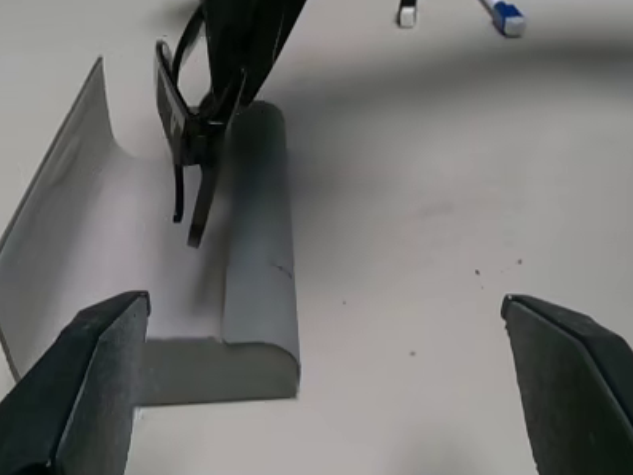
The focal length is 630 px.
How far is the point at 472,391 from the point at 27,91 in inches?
12.95

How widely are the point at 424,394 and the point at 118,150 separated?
193 millimetres

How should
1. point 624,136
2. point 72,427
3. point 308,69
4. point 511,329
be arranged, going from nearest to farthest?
point 72,427
point 511,329
point 624,136
point 308,69

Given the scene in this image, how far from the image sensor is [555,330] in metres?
0.103

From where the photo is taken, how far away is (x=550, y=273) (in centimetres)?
22.5

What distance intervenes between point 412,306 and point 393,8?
0.982 feet

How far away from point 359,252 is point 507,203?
66 millimetres

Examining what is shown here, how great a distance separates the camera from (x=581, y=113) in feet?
1.026

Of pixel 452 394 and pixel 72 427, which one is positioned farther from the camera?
pixel 452 394

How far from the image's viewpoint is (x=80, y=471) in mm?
78

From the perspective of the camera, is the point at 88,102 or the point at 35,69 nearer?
the point at 88,102

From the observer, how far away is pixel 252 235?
21.0cm

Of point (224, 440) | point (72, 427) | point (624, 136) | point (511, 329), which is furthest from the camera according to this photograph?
point (624, 136)

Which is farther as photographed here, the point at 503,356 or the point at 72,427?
the point at 503,356

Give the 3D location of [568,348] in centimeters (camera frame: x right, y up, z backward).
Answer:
(3.8, -1.7, -9.9)

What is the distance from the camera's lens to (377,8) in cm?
45.2

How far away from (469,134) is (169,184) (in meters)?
0.142

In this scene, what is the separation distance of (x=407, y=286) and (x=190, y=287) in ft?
0.249

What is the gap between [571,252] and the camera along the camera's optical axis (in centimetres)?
23.2

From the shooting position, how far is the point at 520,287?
8.64 inches

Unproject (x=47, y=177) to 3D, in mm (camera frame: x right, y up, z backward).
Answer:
(-92, 20, -206)

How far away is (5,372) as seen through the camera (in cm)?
19.9

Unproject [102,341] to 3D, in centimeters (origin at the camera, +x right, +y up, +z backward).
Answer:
(-3.3, -1.6, -9.4)
